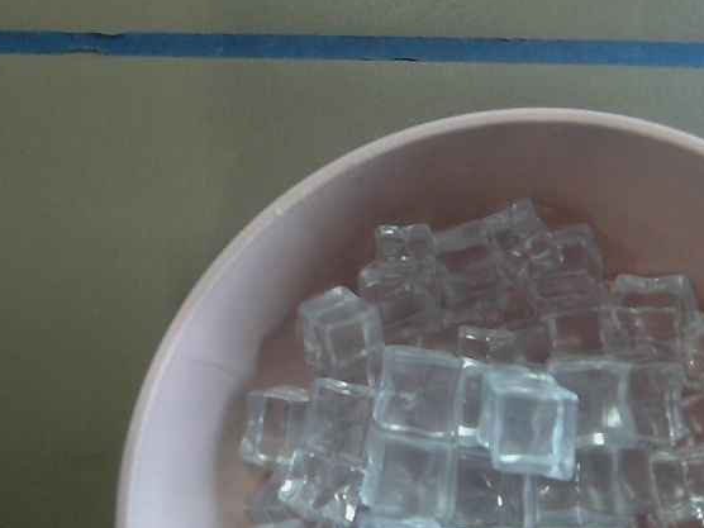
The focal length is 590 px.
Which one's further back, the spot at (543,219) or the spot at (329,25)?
the spot at (329,25)
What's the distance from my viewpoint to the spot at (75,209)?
24.5 cm
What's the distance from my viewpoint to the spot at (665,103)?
23.5 cm
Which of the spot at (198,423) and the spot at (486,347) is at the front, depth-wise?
the spot at (198,423)
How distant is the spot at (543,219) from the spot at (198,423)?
12.4 cm
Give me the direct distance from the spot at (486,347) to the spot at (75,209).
17.5 cm
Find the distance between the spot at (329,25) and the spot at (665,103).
14.0 cm
